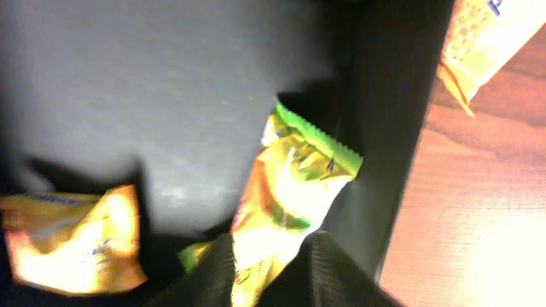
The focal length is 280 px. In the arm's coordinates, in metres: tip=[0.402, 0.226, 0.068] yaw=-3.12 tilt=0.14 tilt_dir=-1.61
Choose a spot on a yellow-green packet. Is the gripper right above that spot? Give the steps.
Yellow-green packet: at (294, 182)
Going straight down, the gripper lands at: (270, 203)
Offset right in the image ≈ 0.011 m
Offset up in the image ≈ 0.011 m
Image right, in the arm's axes = (cos(yaw), sin(yaw)) = (cos(-3.12), sin(-3.12)) = (-1.000, -0.022)
Image up, in the arm's axes = (-sin(yaw), cos(yaw)) = (0.022, -1.000)
Move = offset right × image right + offset up × image up = 0.011 × (-1.000, -0.022) + 0.011 × (0.022, -1.000) = (-0.011, -0.011) m
Goal = tip + move = (0.402, 0.226) + (-0.011, -0.011) = (0.391, 0.215) m
Distance to move = √((-0.011)² + (-0.011)²) = 0.016 m
Lined up (within 0.02 m)? 0.016 < 0.02, so yes
